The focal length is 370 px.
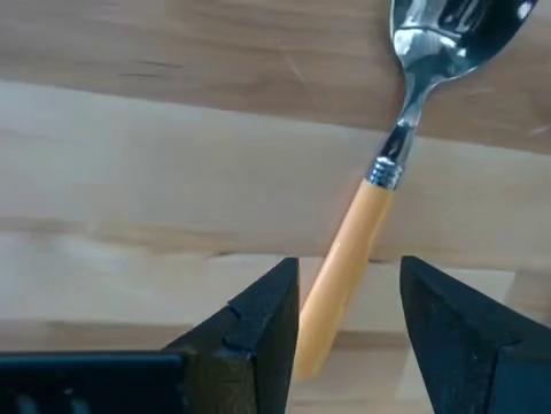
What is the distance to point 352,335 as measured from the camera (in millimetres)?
168

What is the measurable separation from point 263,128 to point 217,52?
27 mm

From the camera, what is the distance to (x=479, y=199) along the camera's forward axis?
0.461 ft

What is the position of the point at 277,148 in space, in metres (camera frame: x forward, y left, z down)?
(0.129, -0.001, -0.020)

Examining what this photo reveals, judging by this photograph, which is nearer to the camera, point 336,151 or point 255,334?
point 255,334

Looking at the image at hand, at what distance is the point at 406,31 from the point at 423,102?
0.078 ft

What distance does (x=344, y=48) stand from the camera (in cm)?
11.6

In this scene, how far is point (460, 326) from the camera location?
0.067m

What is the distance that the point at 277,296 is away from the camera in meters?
0.078

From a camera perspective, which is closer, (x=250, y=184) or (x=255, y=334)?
(x=255, y=334)

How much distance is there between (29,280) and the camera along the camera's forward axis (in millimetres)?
148

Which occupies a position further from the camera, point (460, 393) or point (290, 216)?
point (290, 216)

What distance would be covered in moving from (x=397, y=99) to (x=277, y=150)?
0.045 meters

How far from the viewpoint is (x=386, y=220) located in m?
0.141

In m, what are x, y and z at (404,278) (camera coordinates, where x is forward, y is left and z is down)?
(0.100, -0.036, 0.020)

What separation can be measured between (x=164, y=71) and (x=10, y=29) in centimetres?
4.1

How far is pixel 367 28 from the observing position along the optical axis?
11.4 centimetres

